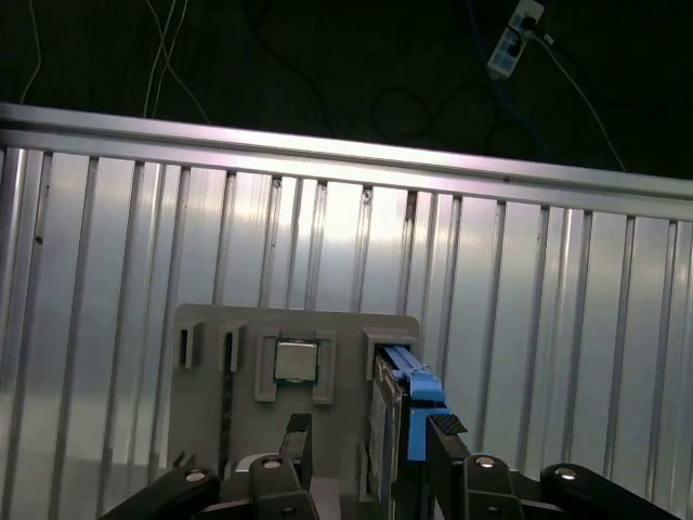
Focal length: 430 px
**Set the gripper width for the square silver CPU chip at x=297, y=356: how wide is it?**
around 34 millimeters

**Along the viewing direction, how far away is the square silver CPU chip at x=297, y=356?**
around 353 millimeters

